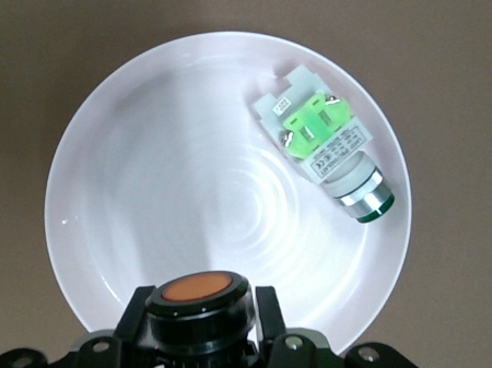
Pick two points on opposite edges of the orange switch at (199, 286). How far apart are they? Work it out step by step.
Real size ≈ 2.3 cm
Edges: (162, 295), (231, 279)
Apparent size = √((231 - 162)² + (295 - 279)²) = 71 px
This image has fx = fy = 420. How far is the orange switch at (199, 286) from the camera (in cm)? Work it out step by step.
Depth = focal length · real size / apparent size = 420 · 2.3 / 71 = 13.6 cm
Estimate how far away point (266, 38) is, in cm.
20.4
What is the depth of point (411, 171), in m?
0.236
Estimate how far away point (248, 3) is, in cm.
22.0
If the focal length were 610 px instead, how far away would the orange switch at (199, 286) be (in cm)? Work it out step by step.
Depth = focal length · real size / apparent size = 610 · 2.3 / 71 = 19.8 cm
